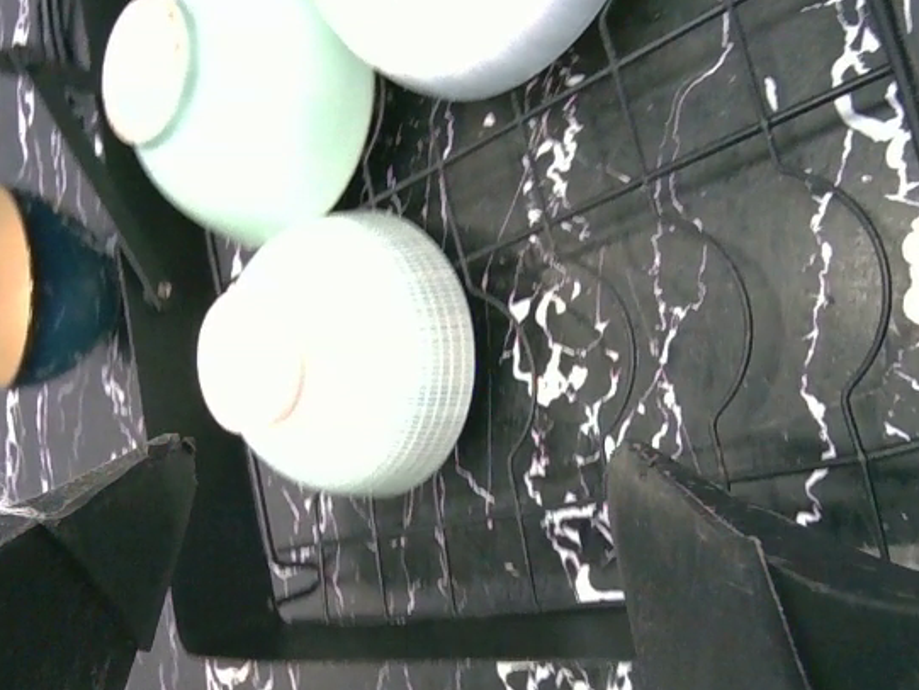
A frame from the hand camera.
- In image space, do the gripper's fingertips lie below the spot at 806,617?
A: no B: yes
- A
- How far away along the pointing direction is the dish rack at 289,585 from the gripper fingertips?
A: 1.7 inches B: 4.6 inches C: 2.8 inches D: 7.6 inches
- C
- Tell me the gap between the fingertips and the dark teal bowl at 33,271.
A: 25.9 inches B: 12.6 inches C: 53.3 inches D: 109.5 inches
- B
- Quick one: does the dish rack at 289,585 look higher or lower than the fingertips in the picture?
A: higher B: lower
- B
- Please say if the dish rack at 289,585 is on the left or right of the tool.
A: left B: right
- A
